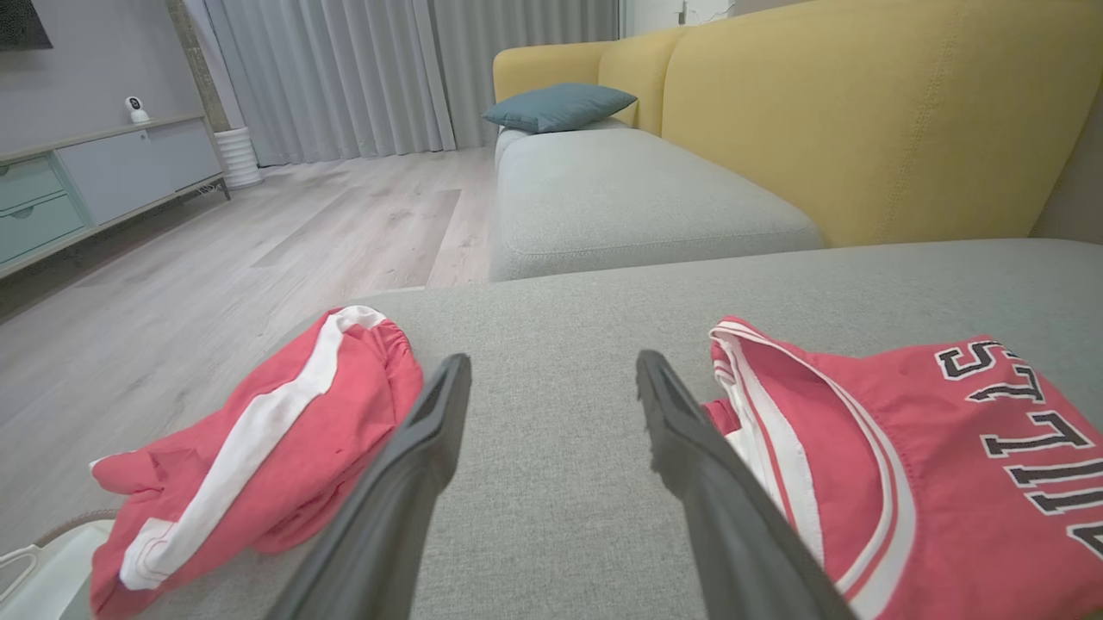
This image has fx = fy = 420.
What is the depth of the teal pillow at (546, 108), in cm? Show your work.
Physical size ~ 64.4 cm
Endpoints: (483, 115), (636, 100)
Size in the image = sqrt((636 - 483)**2 + (115 - 100)**2) = 154 px
Depth = focal length * physical size / size in the image = 420 * 64.4 / 154 = 175.6 cm
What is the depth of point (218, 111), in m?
2.637
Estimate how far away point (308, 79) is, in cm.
316.5
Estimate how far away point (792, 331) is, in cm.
34.7
